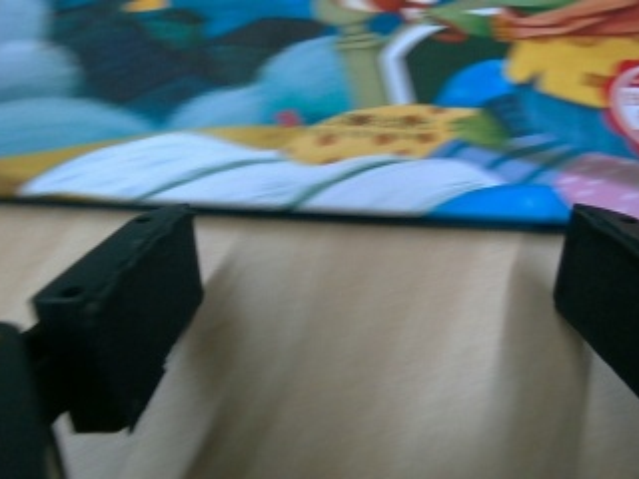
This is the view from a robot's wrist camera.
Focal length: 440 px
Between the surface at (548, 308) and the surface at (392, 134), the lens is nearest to the surface at (548, 308).
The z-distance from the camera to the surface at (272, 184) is 13.4 cm.
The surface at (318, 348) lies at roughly 11.2 cm from the camera.
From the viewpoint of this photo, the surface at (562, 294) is 9.5 cm away.
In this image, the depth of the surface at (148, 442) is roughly 10.7 cm.
